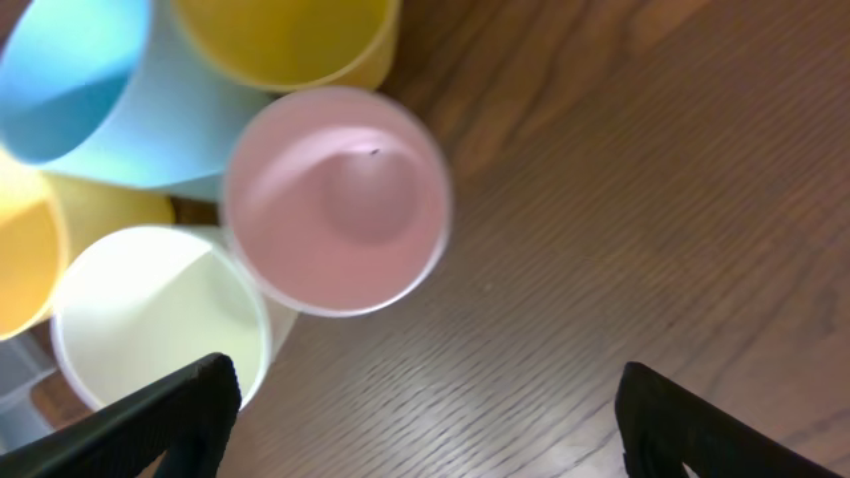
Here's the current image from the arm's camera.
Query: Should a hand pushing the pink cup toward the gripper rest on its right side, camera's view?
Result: no
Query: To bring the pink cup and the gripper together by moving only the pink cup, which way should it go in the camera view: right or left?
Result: right
